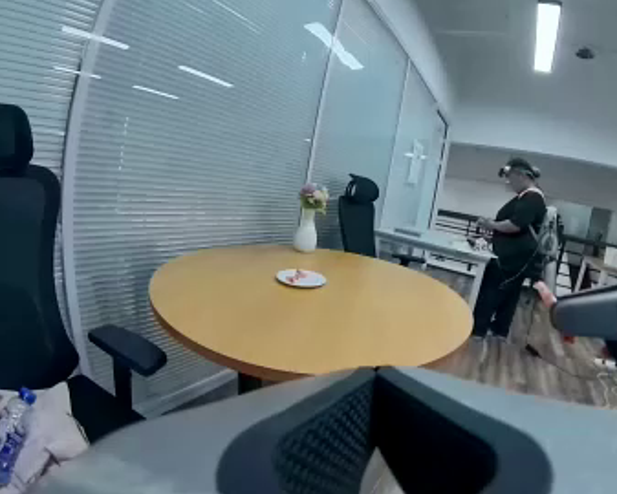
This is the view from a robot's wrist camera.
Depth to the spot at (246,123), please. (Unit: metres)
1.111
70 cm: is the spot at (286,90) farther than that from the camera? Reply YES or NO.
YES
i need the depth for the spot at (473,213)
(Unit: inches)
145.8
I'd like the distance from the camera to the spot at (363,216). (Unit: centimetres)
171.3
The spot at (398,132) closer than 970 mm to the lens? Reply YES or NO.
NO
